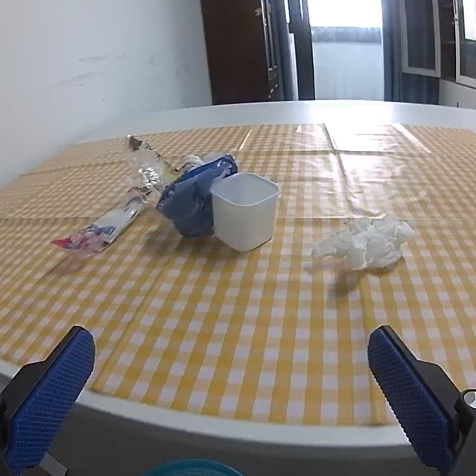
When the wrist drifts left in the image from above the white tissue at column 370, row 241, is it going away from or toward the white cup?
Answer:
Toward
Suppose the picture is mirrored top-to-bottom. Is the white cup then to the right or left of the white tissue?
Answer:
Left
